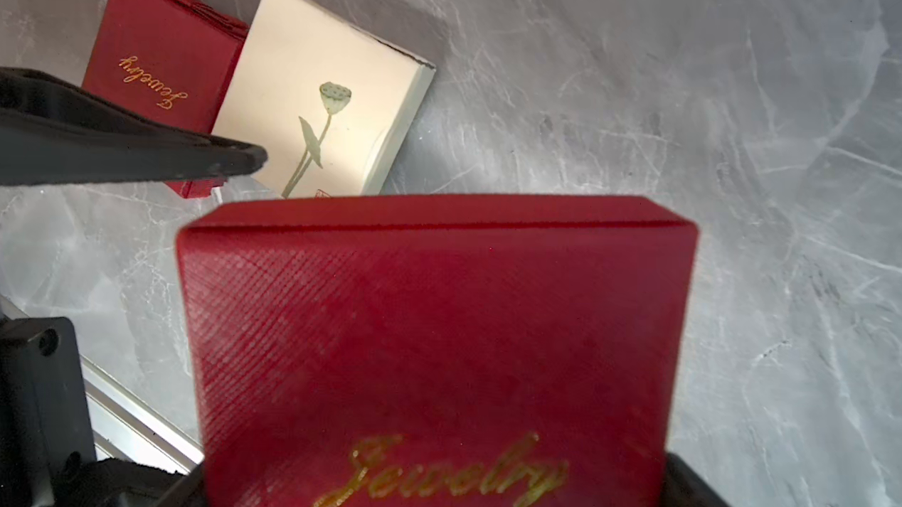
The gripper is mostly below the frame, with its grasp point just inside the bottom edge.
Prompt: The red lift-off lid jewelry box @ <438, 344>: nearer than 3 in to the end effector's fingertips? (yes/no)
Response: yes

